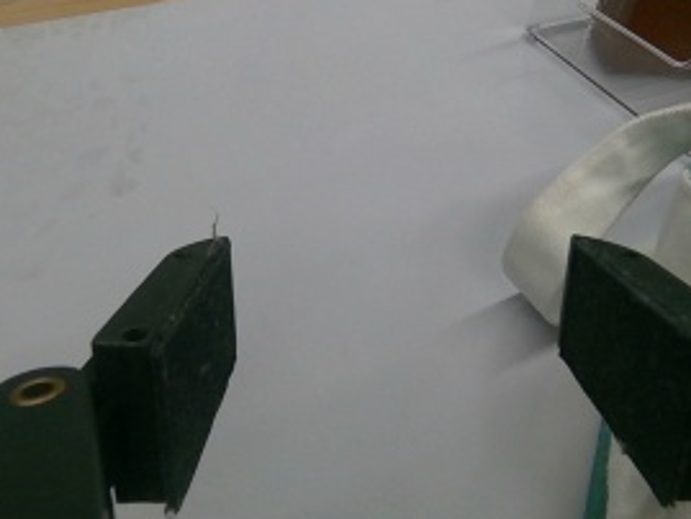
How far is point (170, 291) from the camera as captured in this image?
0.267 ft

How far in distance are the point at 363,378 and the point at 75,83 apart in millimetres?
238

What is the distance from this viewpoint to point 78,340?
19.8 cm

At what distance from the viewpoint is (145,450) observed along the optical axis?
0.071 m

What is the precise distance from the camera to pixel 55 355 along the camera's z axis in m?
0.194

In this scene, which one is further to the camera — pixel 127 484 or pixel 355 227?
pixel 355 227

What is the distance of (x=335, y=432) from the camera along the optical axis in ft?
0.583

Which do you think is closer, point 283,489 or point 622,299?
point 622,299

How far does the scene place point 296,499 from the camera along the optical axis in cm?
16.4

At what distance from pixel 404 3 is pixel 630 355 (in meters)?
0.347

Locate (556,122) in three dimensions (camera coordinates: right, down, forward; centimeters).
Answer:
(10.9, -7.1, 28.8)

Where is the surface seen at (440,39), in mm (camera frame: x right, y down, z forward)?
(59, -136, 342)

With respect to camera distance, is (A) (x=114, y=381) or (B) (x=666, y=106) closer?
(A) (x=114, y=381)

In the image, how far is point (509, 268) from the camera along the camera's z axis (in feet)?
0.646

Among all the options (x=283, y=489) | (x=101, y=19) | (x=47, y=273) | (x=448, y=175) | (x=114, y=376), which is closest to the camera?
(x=114, y=376)

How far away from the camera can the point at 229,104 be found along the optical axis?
11.56 inches

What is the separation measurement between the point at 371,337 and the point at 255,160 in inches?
4.36

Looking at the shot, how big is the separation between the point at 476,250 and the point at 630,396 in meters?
0.147

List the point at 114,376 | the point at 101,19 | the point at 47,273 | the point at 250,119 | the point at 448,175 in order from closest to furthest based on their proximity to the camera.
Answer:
1. the point at 114,376
2. the point at 47,273
3. the point at 448,175
4. the point at 250,119
5. the point at 101,19

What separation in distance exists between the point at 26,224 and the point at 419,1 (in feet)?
0.936

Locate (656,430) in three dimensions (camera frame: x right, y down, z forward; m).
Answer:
(0.043, 0.024, 0.078)

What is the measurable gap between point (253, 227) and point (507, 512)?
14.2cm

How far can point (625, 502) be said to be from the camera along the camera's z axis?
14.8 centimetres
